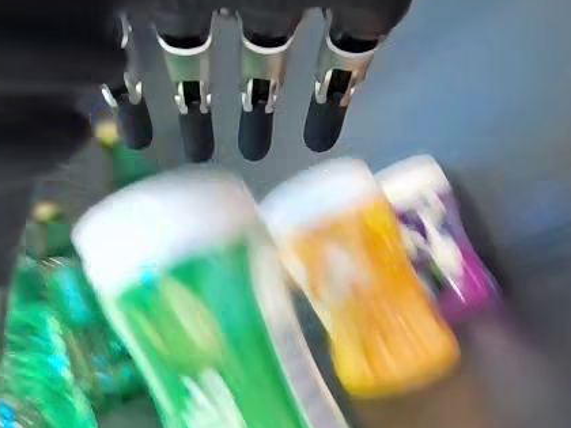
Query: Tell me how far into the scene point column 528, row 120 sits, measured from the camera.
Result: 34.7 cm
Query: What's the depth to point column 22, row 170?
Result: 5.8 cm
Query: Which object lies further away from the lens, point column 556, row 400 or point column 520, row 254?
Result: point column 520, row 254
